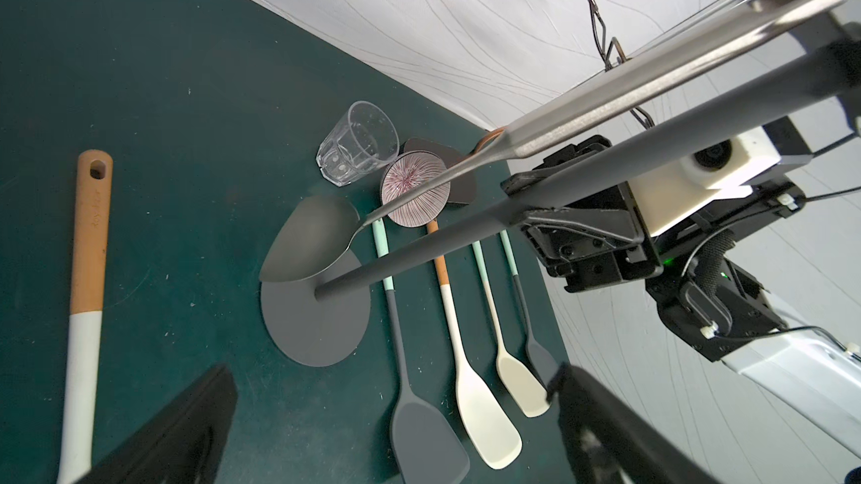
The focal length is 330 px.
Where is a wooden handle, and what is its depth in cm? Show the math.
Position in the image: (94, 166)
Opposite edges: (87, 311), (95, 150)
Apparent size = √((95 - 87)² + (311 - 150)²) = 161 px
Physical size ≈ 12.2 cm
Distance = focal length · physical size / apparent size = 330 · 12.2 / 161 = 25.0 cm
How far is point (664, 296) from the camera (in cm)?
24.2
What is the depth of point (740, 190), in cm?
17.5
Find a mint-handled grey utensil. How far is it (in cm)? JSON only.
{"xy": [432, 458], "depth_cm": 37.4}
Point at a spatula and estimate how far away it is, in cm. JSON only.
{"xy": [492, 432], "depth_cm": 44.4}
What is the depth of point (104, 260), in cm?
26.3
